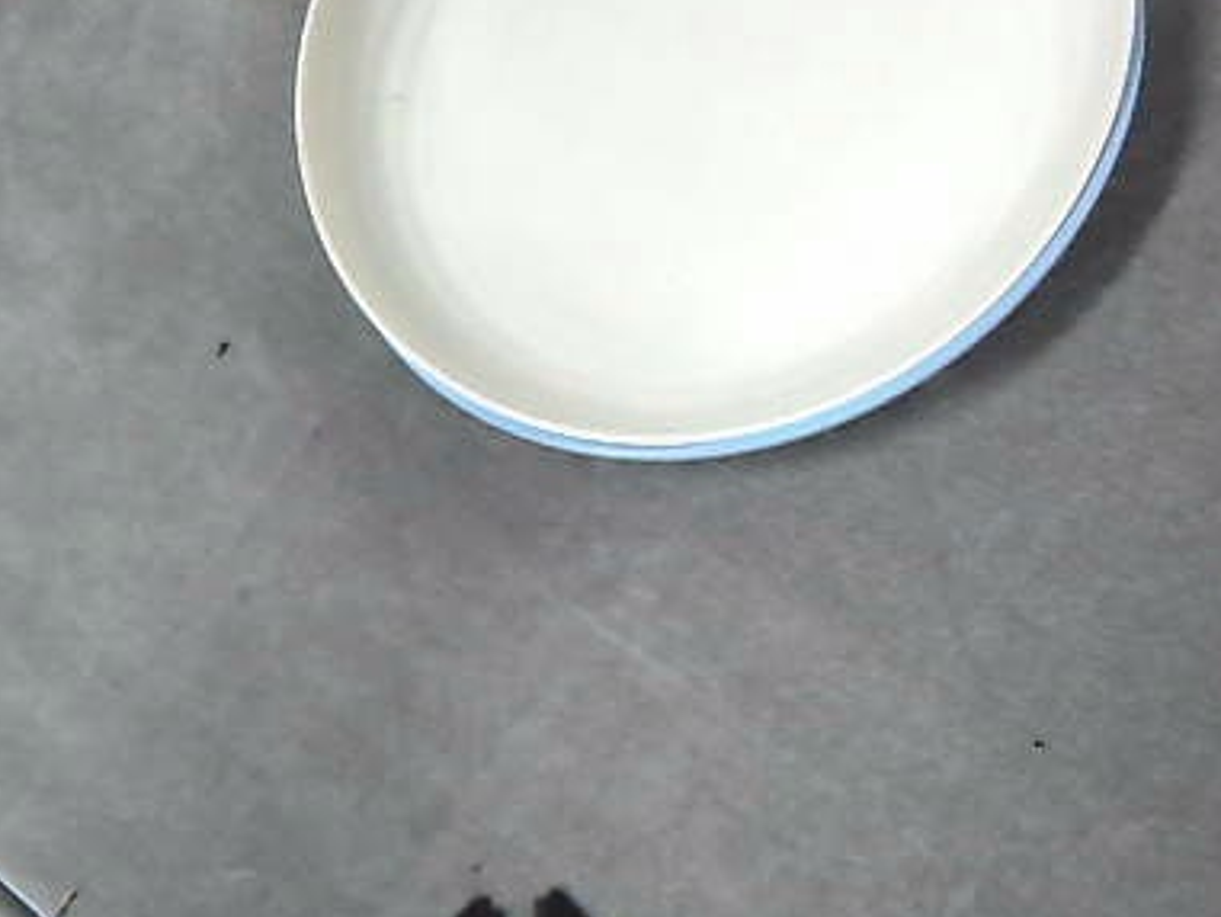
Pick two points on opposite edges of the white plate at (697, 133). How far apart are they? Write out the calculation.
Real size ≈ 20.0 cm
Edges: (299, 144), (1116, 144)
Apparent size = 1116 − 299 = 817 px
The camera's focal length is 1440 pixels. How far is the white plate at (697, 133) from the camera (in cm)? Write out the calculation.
Distance = focal length × real size ÷ apparent size = 1440 × 20.0 ÷ 817 = 35.3 cm
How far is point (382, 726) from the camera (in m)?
0.363
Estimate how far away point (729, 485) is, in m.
0.350
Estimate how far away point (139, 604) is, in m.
0.397
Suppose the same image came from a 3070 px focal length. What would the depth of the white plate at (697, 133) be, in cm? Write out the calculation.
Distance = focal length × real size ÷ apparent size = 3070 × 20.0 ÷ 817 = 75.2 cm
